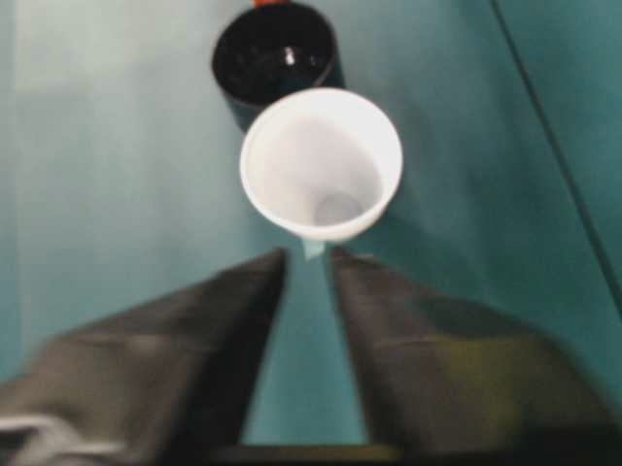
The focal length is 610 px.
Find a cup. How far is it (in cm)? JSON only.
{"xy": [275, 52], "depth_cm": 37.7}
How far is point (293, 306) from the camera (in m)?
0.35
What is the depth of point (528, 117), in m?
0.36
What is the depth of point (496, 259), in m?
0.34
